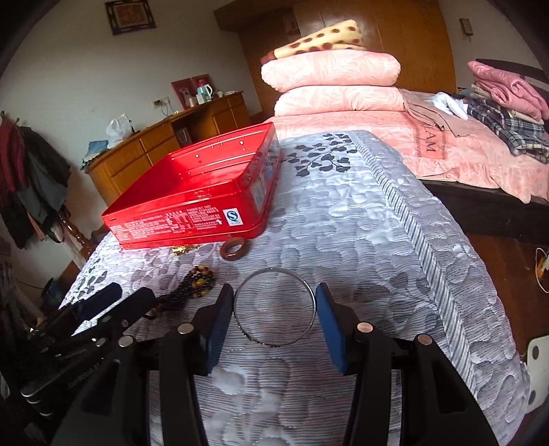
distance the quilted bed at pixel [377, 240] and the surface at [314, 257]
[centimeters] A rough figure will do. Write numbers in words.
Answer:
six centimetres
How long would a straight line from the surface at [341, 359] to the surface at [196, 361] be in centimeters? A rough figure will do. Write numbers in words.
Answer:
five centimetres
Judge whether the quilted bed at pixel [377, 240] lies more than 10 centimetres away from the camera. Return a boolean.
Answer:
true
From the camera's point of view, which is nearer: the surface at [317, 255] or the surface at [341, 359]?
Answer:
the surface at [341, 359]
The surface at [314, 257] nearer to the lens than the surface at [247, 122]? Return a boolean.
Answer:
true
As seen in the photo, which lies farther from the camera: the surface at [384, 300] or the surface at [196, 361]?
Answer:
the surface at [384, 300]
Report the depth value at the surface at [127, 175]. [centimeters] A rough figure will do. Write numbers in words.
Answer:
one hundred thirty centimetres
